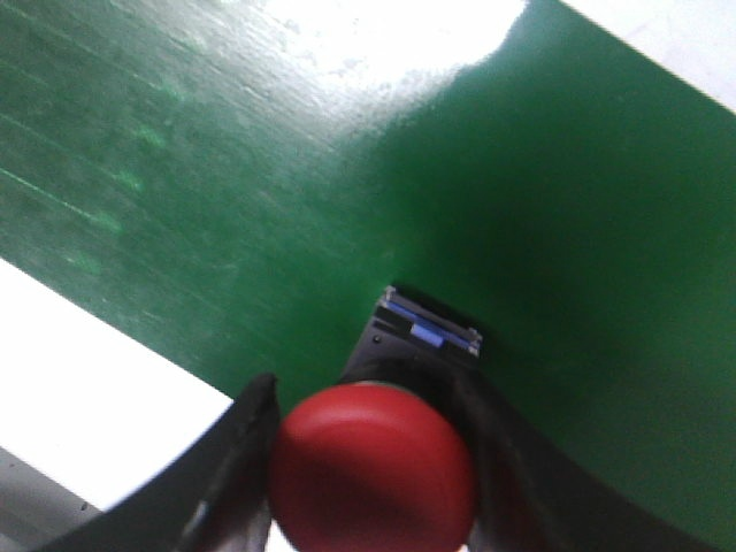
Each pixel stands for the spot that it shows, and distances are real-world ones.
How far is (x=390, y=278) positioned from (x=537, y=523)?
10.2cm

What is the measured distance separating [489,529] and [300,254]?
0.314 ft

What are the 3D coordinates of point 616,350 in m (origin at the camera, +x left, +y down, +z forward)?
(-0.073, 0.025, 0.165)

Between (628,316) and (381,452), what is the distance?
0.337 ft

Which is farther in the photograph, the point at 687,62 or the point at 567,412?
the point at 687,62

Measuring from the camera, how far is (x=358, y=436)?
0.299ft

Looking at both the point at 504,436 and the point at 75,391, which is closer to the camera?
the point at 504,436

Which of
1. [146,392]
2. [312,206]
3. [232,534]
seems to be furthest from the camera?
[146,392]

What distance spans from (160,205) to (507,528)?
0.130 m

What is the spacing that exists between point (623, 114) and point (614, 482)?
10.9cm

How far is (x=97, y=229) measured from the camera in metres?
0.172

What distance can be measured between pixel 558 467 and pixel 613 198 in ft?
0.318

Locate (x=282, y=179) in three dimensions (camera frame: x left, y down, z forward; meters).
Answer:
(0.023, -0.024, 0.162)

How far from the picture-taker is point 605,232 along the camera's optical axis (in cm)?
15.7

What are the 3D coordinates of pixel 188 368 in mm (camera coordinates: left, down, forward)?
(56, 34, 180)

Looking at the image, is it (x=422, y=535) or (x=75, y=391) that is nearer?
(x=422, y=535)

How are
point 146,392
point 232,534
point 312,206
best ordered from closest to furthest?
1. point 232,534
2. point 312,206
3. point 146,392

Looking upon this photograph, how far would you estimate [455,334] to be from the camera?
15.3 cm

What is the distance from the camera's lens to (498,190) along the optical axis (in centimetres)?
15.7

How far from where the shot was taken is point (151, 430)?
268 millimetres

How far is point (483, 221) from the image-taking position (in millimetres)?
159

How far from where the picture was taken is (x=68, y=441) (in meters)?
0.274

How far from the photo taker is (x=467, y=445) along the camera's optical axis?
10.2 cm
